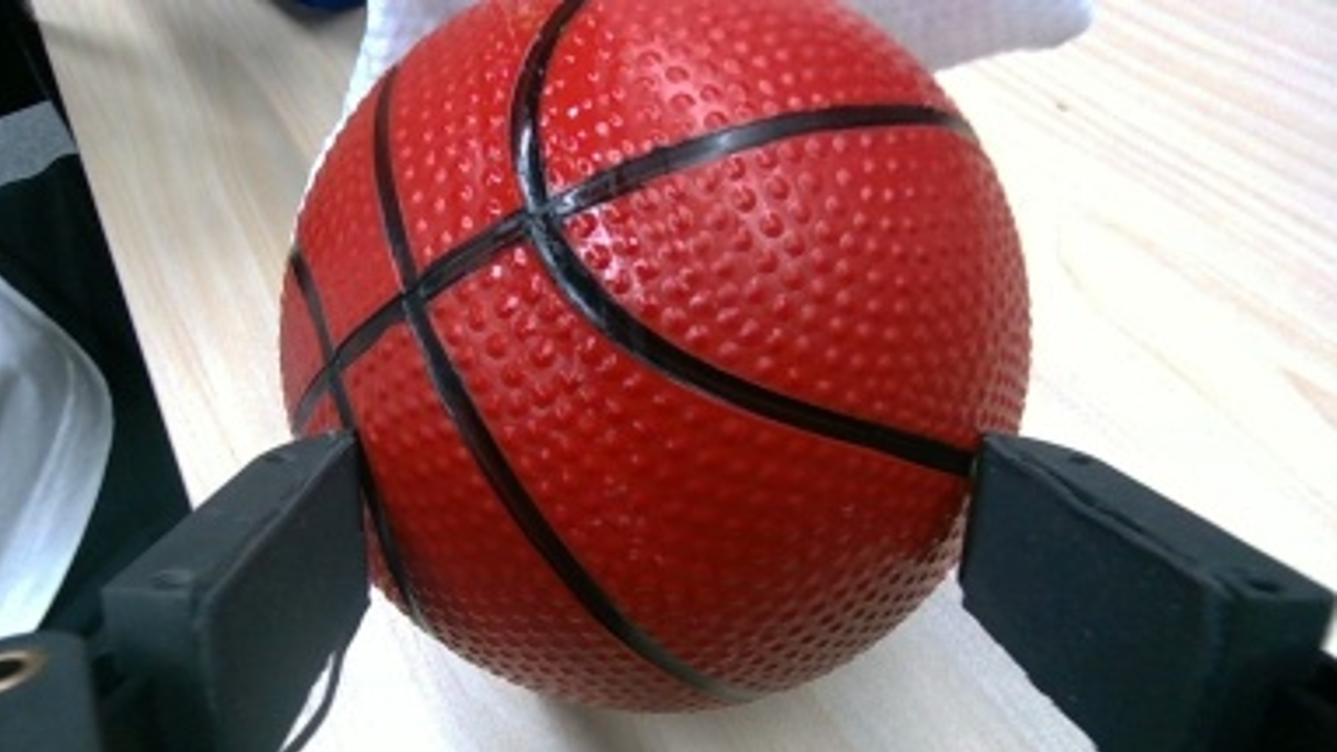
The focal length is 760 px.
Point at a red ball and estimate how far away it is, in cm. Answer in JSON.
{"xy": [652, 306], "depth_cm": 7.5}
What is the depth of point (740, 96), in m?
0.078
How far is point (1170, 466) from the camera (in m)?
0.184
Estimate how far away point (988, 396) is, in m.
0.090
